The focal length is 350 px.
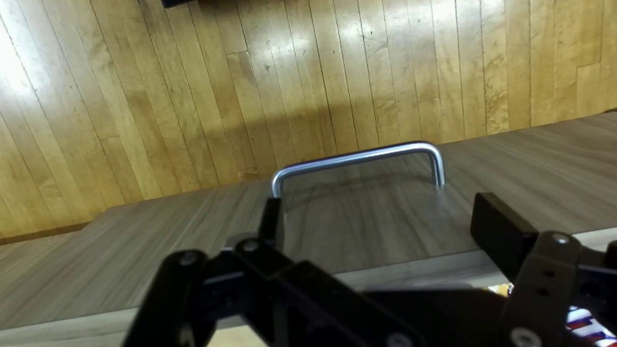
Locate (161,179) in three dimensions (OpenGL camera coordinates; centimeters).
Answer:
(-42.0, -1.8, -101.5)

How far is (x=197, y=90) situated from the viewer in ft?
3.049

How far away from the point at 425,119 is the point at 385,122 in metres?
0.108

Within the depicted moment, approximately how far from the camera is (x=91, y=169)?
100.8 cm

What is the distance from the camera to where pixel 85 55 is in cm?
90.4

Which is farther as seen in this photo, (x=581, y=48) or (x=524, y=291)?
(x=581, y=48)

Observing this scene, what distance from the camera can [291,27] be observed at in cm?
87.7

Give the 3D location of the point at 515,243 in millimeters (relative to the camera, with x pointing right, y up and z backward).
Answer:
(74, -25, -126)

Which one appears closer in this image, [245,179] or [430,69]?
[430,69]

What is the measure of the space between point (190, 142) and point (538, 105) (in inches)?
37.20

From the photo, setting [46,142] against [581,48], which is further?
[46,142]

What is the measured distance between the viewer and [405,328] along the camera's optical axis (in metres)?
0.071

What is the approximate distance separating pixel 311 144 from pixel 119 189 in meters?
0.572

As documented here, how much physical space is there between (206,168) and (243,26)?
39.3cm

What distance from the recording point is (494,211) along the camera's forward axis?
0.141 metres

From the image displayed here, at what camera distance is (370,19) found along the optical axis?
86.8cm

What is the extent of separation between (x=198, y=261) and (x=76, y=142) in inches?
42.29

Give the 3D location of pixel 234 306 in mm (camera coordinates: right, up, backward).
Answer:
(-23, -41, -109)

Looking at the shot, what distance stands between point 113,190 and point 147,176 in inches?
4.46

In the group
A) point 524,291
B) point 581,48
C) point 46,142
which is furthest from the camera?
point 46,142

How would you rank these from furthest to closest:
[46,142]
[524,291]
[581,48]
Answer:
1. [46,142]
2. [581,48]
3. [524,291]

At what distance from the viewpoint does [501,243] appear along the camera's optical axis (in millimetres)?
135

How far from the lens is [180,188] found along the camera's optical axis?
3.354 feet
